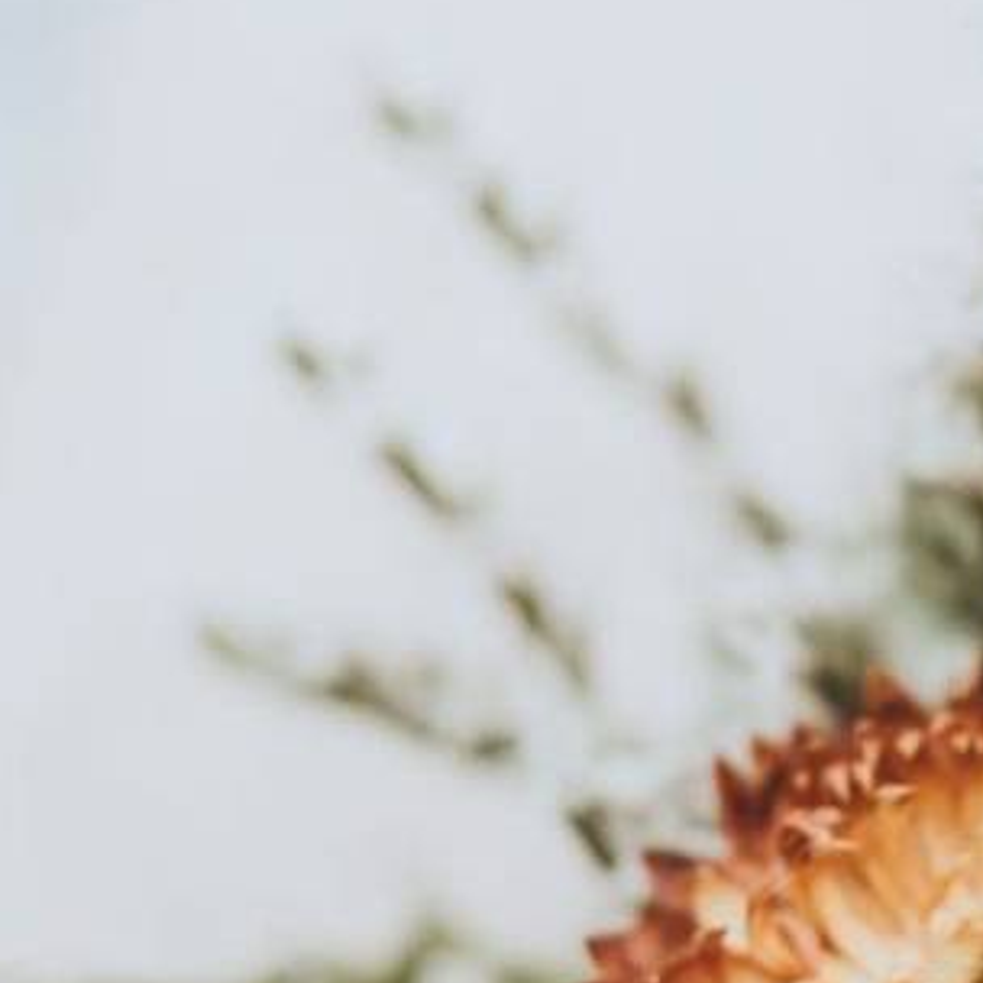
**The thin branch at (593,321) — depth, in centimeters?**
23.1

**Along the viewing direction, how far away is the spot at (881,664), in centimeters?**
22.6

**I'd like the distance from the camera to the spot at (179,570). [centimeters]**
28.0

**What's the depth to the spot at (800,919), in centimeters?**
18.5

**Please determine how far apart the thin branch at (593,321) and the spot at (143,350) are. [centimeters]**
6.6

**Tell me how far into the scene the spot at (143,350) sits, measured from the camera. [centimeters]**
28.5

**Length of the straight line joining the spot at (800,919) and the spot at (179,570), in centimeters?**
11.0

